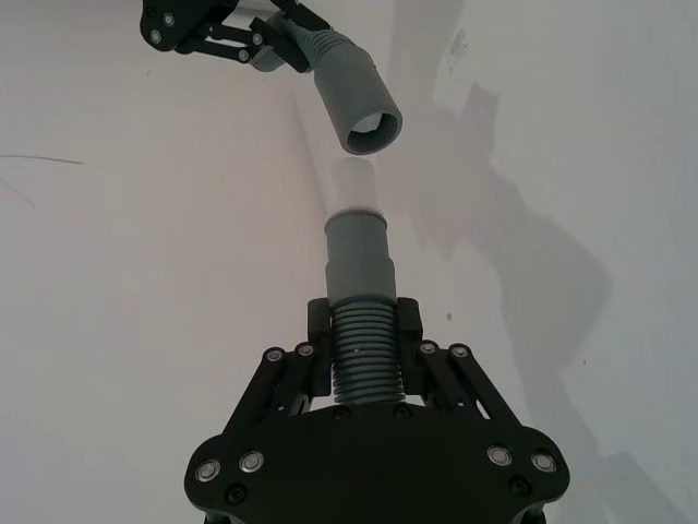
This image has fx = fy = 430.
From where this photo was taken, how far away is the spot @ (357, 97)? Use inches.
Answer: 8.1
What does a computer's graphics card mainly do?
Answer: It processes and renders the images that are shown on the screen.
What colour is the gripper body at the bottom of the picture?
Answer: The gripper body at the bottom is black.
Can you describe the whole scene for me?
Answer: Your black gripper reaches up from the bottom edge, holding a grey cylindrical part with a ribbed section and a translucent end. Near the top, another black gripper holds a similar grey part with its open end facing down towards yours. The background is a plain pale surface with a few marks and soft shadows on the right.
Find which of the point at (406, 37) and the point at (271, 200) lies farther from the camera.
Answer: point at (271, 200)
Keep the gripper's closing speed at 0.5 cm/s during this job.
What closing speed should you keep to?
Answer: 0.5 cm/s
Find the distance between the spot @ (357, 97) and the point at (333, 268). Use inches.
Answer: 3.4
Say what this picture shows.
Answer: Your black gripper holds a grey ribbed cylindrical part with a translucent tip, while another gripper above holds a hollow grey cylindrical part, all over a pale surface.
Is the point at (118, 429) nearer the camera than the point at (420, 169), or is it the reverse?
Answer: point at (420, 169)
